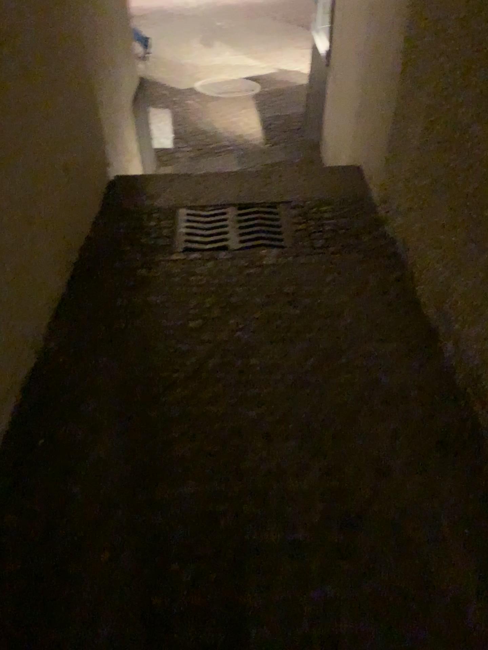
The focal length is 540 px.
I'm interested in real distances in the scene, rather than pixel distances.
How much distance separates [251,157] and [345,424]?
3141mm

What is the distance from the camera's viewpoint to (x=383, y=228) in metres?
2.27

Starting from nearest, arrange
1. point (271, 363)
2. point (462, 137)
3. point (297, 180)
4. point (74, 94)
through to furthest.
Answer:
point (462, 137) → point (271, 363) → point (74, 94) → point (297, 180)

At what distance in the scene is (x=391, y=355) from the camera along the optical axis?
5.73 feet

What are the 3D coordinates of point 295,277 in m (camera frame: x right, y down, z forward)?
(0.20, -0.16, 2.11)

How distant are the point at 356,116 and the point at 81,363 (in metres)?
1.84

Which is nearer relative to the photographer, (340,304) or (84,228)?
(340,304)

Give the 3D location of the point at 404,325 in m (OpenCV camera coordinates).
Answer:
(0.55, 0.02, 1.85)

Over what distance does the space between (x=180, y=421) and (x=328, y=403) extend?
1.44ft

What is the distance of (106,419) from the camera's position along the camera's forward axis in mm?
1568

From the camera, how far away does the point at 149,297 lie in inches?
79.4

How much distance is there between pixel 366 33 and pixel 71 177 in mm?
1481

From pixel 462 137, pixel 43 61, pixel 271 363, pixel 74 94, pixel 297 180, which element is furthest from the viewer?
pixel 297 180

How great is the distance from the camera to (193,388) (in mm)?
1659

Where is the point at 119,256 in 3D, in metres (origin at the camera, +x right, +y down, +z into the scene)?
(-0.52, -0.26, 2.25)

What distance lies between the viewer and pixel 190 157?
14.4ft

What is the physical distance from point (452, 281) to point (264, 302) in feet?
2.25

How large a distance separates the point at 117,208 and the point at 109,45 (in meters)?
1.12

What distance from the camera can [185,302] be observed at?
199cm

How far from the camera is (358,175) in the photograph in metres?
2.66

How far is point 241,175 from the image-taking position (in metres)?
2.87

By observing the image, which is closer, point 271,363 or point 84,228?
point 271,363
